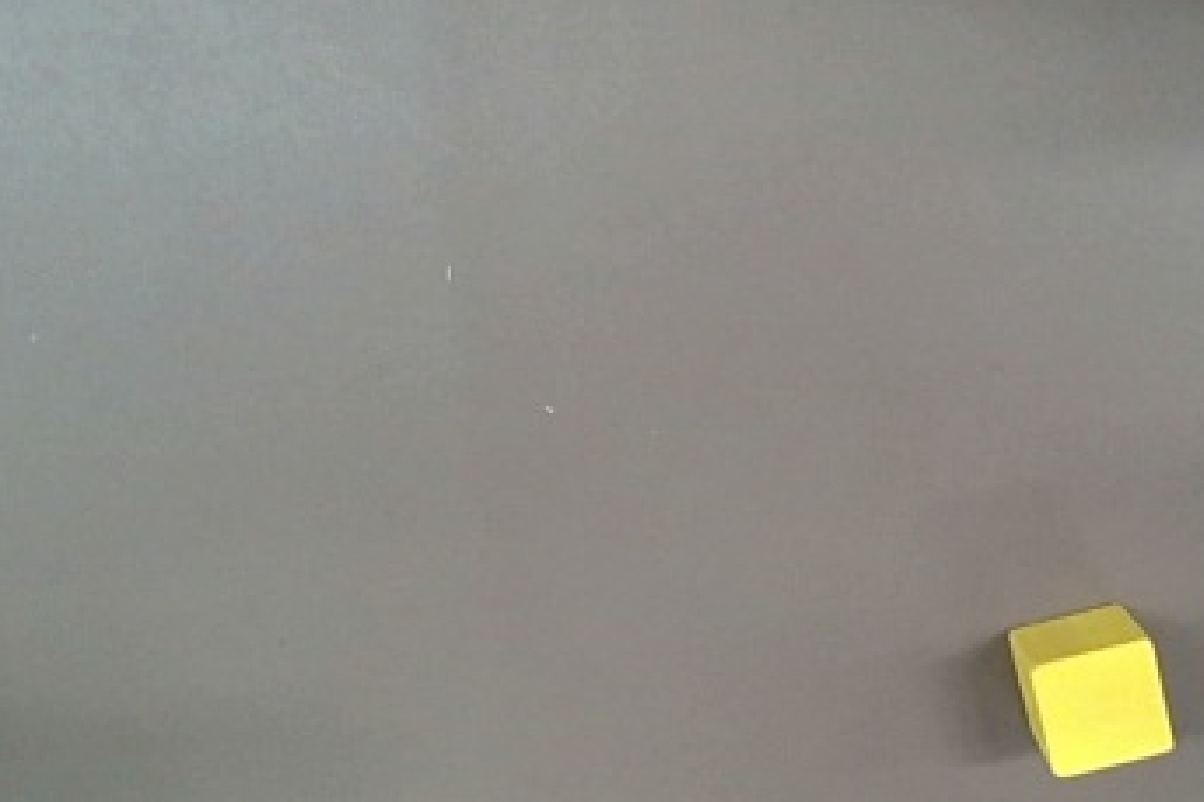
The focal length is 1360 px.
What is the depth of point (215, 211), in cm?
54.3
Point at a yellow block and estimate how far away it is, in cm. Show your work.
Pixel: (1090, 684)
Opposite edges: (1074, 613), (1110, 763)
Apparent size = √((1110 - 1074)² + (763 - 613)²) = 154 px
Physical size ≈ 6.2 cm
Distance = focal length · physical size / apparent size = 1360 · 6.2 / 154 = 54.8 cm
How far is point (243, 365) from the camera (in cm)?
55.6
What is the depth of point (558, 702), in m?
0.587
